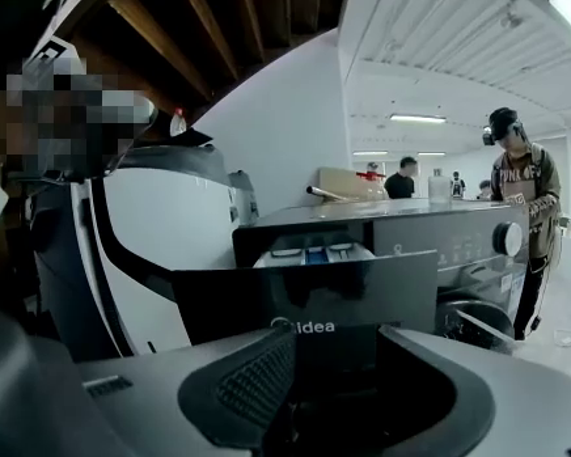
How far apart are pixel x=309, y=202 and pixel x=383, y=164 in real space, point to point? Tell me briefly.
Answer: That's roughly 5.0 m.
Is a washing machine in the frame?
Answer: yes
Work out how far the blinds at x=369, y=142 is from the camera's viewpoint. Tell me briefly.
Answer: This photo doesn't show any blinds.
